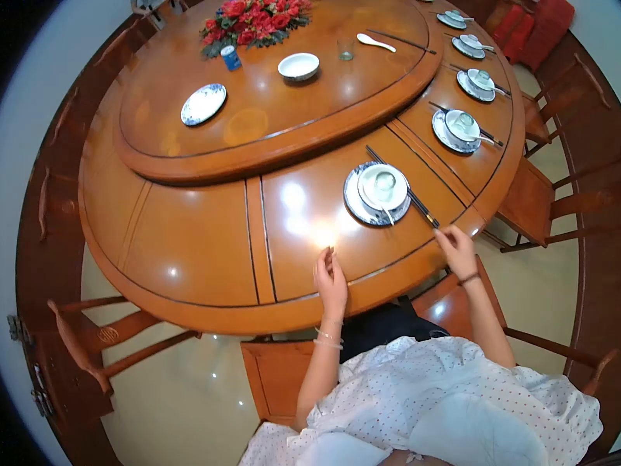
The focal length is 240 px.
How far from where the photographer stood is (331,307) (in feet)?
1.39

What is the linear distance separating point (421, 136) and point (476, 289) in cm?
46.7

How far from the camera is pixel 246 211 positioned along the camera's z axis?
1.962 ft

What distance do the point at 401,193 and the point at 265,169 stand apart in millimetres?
344

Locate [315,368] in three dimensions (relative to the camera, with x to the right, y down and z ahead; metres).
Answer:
(0.002, 0.238, 0.371)

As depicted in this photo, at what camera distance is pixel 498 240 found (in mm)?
1121

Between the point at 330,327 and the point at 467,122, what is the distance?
0.62m

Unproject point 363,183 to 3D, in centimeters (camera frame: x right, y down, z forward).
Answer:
(11.9, -11.4, 52.8)

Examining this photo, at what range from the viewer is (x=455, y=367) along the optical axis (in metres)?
0.19

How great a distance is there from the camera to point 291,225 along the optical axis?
293.2 centimetres

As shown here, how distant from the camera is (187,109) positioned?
624 millimetres

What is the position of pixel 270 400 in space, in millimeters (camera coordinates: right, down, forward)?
(-193, 693, 805)

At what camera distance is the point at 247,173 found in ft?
1.99

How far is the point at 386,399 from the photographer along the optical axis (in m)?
0.20

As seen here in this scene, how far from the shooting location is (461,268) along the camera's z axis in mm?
341
